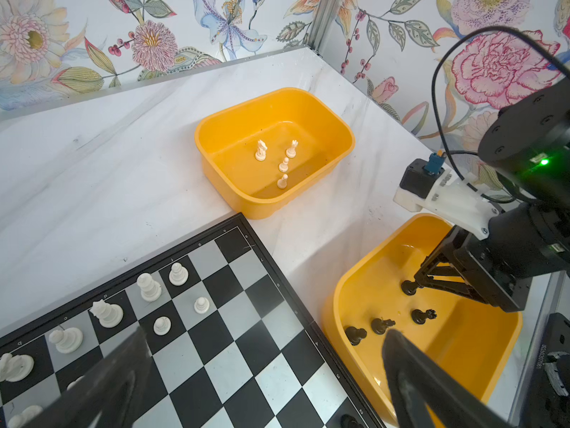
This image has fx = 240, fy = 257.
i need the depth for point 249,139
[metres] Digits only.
0.425
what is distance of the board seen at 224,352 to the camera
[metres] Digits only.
0.246
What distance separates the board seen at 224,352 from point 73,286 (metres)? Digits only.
0.181
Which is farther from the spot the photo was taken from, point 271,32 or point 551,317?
point 271,32
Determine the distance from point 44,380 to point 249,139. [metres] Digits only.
0.376
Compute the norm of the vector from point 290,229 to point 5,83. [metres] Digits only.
0.480
